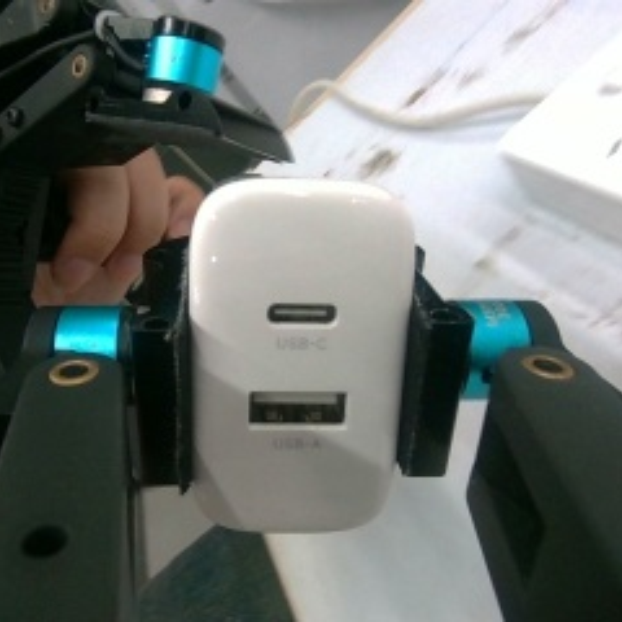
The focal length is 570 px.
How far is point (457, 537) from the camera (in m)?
0.175
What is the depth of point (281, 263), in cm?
8.9
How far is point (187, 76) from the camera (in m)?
0.131
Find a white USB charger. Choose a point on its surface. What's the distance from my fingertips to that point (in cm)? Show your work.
Where the fingertips would meet: at (277, 343), depth ~ 11.2 cm
White USB charger: at (301, 351), depth ~ 9.2 cm
Forward = object depth - fingertip depth = 9.2 - 11.2 = -2.0 cm
Right of the fingertips ~ 0.2 cm
Down from the fingertips ~ 0.0 cm
Distance = sqrt(forward**2 + right**2 + down**2) = sqrt((-2.0)**2 + 0.2**2 + 0.0**2) = 2.0 cm
